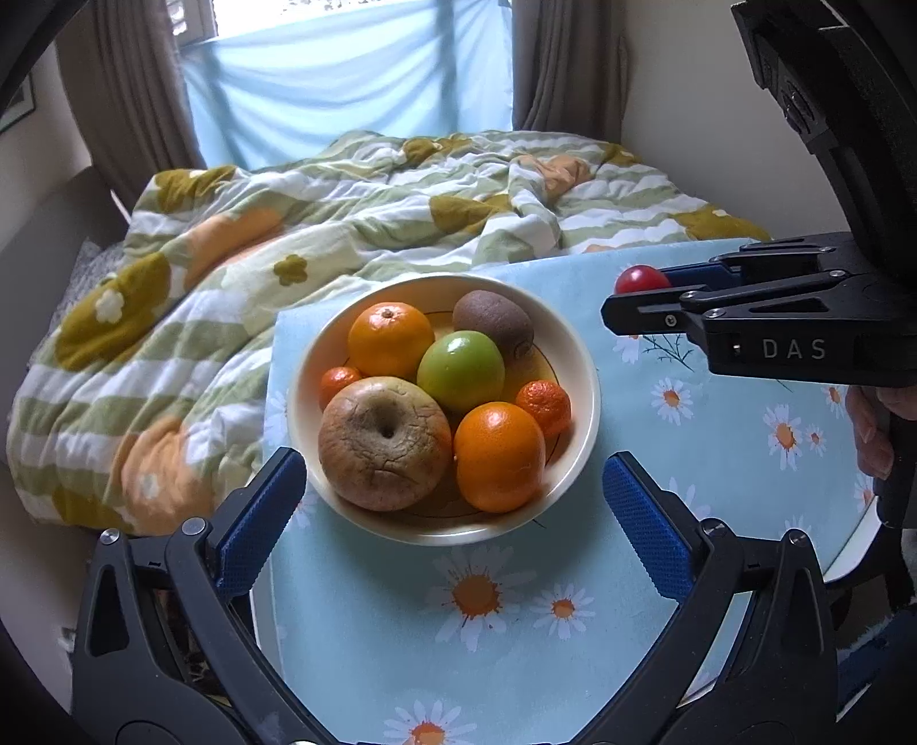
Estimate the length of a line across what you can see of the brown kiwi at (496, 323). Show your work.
Actual size ≈ 6.2 cm
Opposite edges: (459, 300), (532, 345)
Size in pixels = √((532 − 459)² + (345 − 300)²) = 86 px
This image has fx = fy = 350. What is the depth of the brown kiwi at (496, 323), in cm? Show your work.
Depth = focal length × actual size / size in pixels = 350 × 6.2 / 86 = 25.2 cm
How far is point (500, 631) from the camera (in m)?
0.150
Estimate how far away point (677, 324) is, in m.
0.118
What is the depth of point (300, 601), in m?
0.157
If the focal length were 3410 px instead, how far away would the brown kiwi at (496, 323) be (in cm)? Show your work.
Depth = focal length × actual size / size in pixels = 3410 × 6.2 / 86 = 245.8 cm
